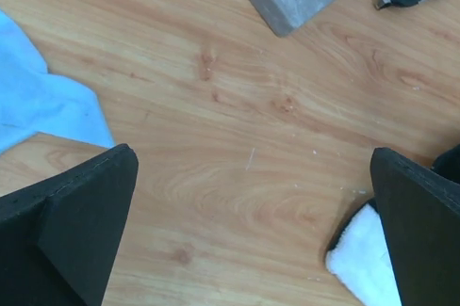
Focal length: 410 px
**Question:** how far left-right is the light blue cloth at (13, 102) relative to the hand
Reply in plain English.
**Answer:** From here, 18.2 cm to the left.

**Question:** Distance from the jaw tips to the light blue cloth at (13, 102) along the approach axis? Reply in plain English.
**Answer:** The light blue cloth at (13, 102) is 10.9 cm ahead.

